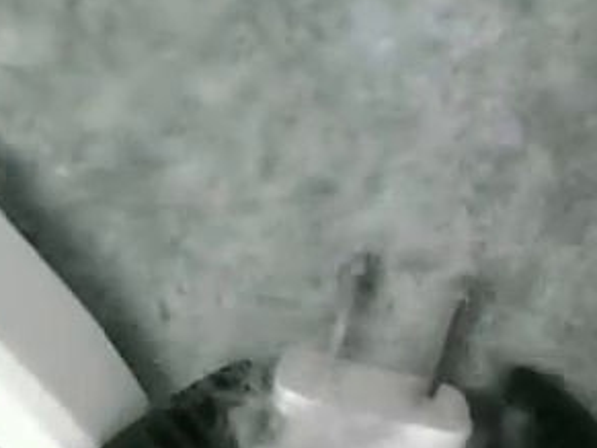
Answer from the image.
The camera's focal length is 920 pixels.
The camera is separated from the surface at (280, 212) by 0.11 metres.
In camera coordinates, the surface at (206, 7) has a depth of 0.10 metres.
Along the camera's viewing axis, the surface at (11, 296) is 0.10 metres out.
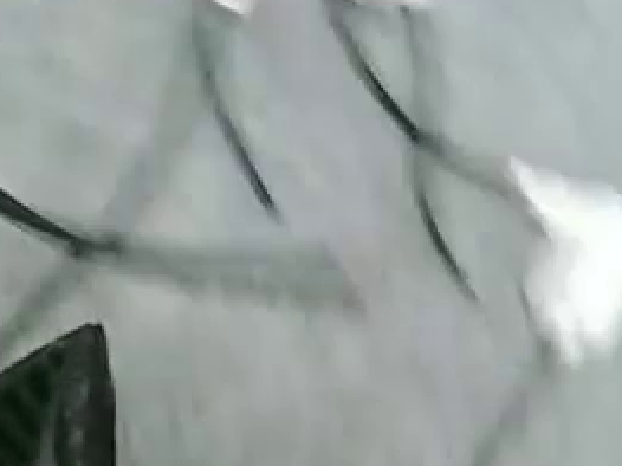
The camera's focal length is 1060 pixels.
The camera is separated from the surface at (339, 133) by 0.37 metres.
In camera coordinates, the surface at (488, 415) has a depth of 0.42 metres.
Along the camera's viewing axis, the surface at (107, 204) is 0.31 metres out.
